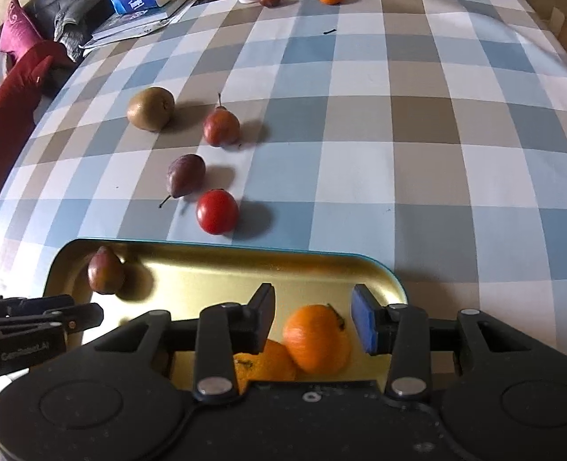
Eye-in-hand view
What's the z-distance of the surface at (268, 460) from the camera? I need it in meters.
=> Approx. 0.042 m
Which is further into the scene, the surface at (111, 453) or the surface at (350, 123)?
=> The surface at (350, 123)
depth from camera for the surface at (498, 399)
I need it in meters.
=> Approx. 0.046 m
Determine whether the surface at (192, 135) or the surface at (547, 228) is closer to the camera.
=> The surface at (547, 228)
